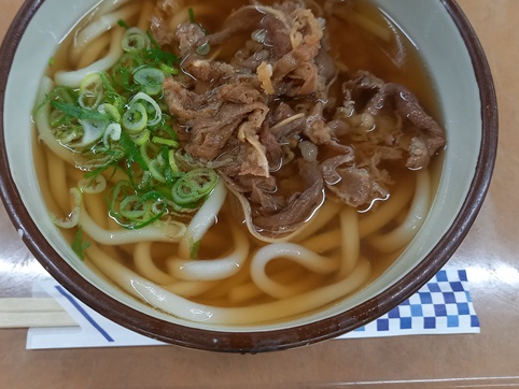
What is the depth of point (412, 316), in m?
0.206
